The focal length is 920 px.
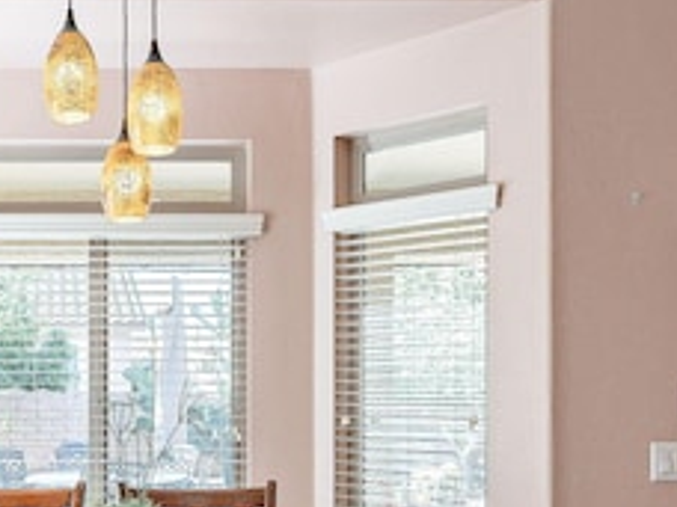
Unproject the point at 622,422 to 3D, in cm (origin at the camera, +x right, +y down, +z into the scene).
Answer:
(87, 56, 323)

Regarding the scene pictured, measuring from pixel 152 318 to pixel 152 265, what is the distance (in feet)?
0.69

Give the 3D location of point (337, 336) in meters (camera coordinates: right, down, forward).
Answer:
(-0.02, 0.32, 3.61)

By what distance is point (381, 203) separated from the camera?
355cm

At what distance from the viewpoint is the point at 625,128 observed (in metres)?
3.36

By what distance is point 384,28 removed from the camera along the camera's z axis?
348 centimetres

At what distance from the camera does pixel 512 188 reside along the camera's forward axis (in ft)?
11.0

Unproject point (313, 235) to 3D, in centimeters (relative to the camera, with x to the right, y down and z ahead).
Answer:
(-12, -6, 370)

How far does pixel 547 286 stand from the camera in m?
3.24

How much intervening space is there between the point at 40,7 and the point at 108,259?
0.98 m

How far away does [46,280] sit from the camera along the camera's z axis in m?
3.47

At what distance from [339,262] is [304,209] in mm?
256

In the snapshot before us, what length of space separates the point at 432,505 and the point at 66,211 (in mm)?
1752

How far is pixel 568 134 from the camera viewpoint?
332 centimetres

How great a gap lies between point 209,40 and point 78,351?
1.24 m

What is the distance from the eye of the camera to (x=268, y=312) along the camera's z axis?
3634 millimetres

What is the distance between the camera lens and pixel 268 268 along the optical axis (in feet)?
12.0

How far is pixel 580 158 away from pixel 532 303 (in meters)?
0.48
